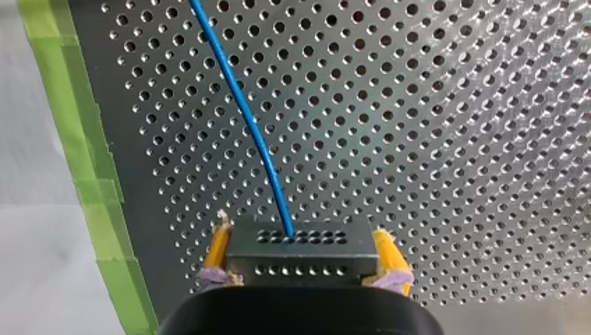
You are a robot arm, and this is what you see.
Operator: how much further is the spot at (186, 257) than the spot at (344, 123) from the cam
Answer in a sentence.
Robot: The distance from the camera to the spot at (186, 257) exceeds that to the spot at (344, 123) by 7 cm.
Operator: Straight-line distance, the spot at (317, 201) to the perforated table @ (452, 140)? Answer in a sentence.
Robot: The perforated table @ (452, 140) lies at a distance from the spot at (317, 201) of about 13 cm.
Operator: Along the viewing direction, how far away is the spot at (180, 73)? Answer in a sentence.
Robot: Seen from the camera, the spot at (180, 73) lies at a depth of 34 cm.
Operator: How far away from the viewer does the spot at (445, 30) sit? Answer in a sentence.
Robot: Measured from the camera, the spot at (445, 30) is 32 cm away.
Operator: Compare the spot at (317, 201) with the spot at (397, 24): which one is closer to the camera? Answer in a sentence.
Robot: Between the spot at (317, 201) and the spot at (397, 24), the lens is nearest to the spot at (397, 24).
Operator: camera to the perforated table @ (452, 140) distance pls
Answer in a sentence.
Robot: The range from the camera to the perforated table @ (452, 140) is 36 cm.
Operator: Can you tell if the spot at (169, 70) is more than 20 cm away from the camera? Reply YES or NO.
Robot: YES.
